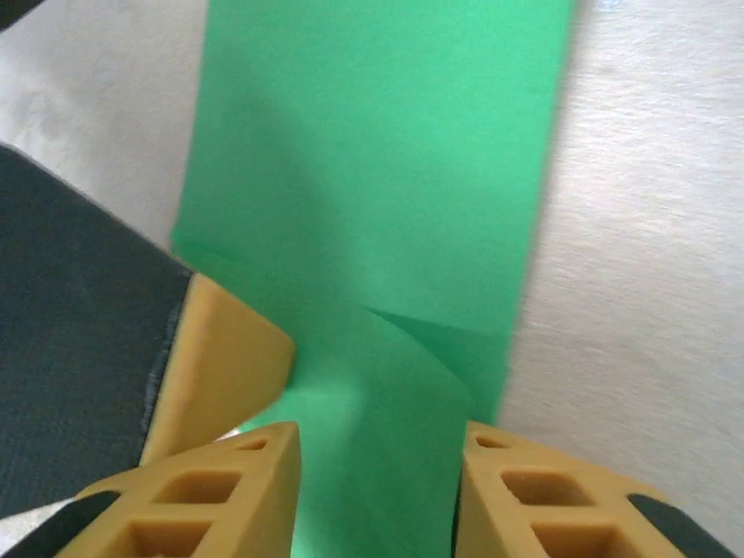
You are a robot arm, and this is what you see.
Query: To line the tool tip up with the green sheet seen at (370,145), do you move up or down in the image?
Result: Up.
Query: How much left-right adjustment before the fingers are lined up with the green sheet seen at (370,145)? I need it in centimetres.
Result: Left: 0.1 cm.
Query: Robot, how far forward along the gripper's pointing direction is the green sheet seen at (370,145) from your fingertips? I need it in centimetres.
Result: 4.1 cm.
